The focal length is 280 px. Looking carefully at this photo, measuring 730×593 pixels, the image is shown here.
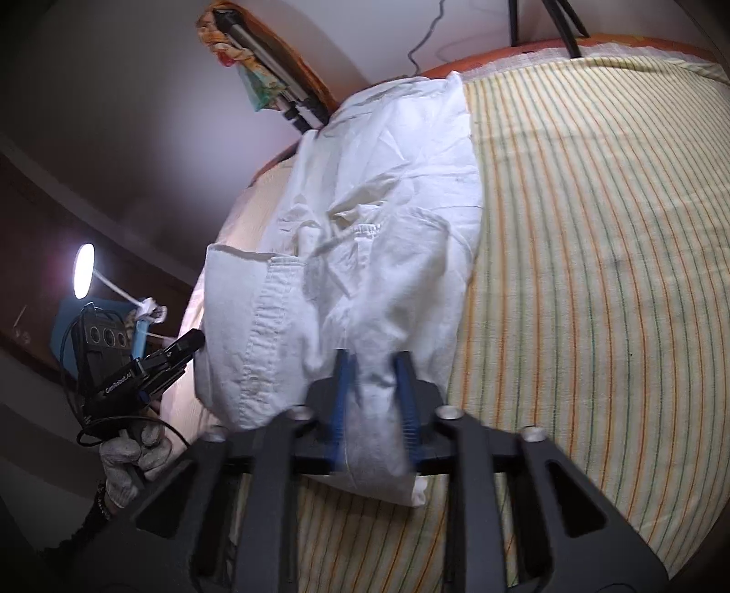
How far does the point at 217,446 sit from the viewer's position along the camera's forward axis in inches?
2.40

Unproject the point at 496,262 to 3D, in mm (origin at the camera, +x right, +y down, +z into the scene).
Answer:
(73, -15, 147)

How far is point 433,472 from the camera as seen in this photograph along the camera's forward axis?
0.065 meters

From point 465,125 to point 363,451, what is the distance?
259mm

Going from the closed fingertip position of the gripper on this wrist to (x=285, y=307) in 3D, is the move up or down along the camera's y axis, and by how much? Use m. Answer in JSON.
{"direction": "up", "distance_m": 0.025}

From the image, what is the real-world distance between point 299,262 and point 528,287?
0.462 feet

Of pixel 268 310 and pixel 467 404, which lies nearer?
pixel 467 404

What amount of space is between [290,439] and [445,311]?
0.098 meters

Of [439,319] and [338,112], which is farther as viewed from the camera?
[338,112]

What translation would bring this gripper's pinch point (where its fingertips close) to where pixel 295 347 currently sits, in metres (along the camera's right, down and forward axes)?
(-0.040, -0.004, 0.018)

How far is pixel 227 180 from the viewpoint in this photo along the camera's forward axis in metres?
0.710

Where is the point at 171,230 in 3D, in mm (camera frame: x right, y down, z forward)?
(-943, -282, 1091)

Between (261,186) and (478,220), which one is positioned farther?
(261,186)

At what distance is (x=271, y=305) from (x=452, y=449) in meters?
0.137

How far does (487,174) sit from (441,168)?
0.114 feet

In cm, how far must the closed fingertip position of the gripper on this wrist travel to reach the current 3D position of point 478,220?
11.0

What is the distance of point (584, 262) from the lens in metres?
0.115

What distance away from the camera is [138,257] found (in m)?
1.253

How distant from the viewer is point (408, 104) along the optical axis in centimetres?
26.8

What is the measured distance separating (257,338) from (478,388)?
0.128 meters

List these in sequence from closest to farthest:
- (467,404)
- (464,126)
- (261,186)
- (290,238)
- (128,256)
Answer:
(467,404) → (464,126) → (290,238) → (261,186) → (128,256)

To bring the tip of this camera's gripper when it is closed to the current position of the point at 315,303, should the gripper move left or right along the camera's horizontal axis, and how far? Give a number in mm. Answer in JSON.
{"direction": "left", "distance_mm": 31}

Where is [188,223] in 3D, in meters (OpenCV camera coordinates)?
(-0.763, -0.279, 0.998)

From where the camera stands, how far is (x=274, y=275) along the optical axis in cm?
18.1

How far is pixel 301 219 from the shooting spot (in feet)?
0.922

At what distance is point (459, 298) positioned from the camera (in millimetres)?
142

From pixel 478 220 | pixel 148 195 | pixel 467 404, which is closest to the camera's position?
pixel 467 404
